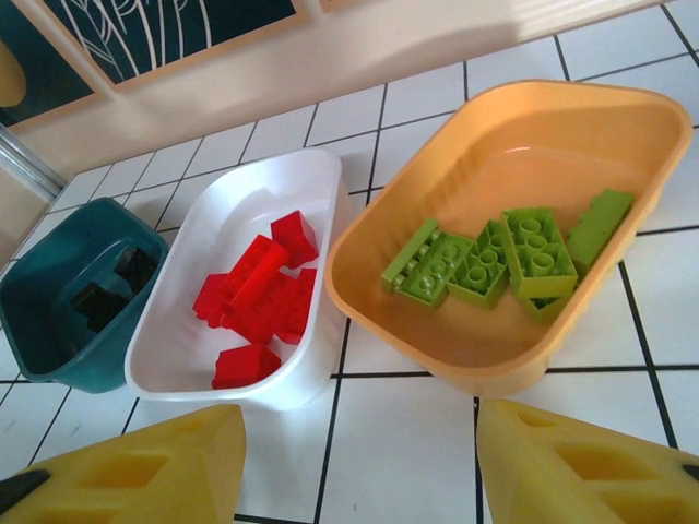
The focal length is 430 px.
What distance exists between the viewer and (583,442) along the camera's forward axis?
70 mm

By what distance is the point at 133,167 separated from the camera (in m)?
0.702

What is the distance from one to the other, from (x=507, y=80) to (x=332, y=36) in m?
0.218

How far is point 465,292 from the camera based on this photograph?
0.979ft

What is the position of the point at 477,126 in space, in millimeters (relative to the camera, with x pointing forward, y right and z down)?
(368, 110, -120)

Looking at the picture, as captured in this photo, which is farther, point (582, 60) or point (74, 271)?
point (74, 271)

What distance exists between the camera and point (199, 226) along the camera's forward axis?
16.53 inches

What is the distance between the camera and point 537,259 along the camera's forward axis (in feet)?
0.873

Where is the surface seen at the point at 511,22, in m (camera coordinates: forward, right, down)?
(0.485, 0.185, -0.277)

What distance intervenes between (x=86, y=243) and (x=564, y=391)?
0.550 metres

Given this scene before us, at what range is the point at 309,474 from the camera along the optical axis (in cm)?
28.8

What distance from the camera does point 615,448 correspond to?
0.225 feet

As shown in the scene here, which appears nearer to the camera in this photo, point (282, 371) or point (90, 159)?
point (282, 371)

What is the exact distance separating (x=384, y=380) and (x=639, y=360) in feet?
0.520

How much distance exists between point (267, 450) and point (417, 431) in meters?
0.112

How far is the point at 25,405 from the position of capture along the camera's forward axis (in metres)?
0.443
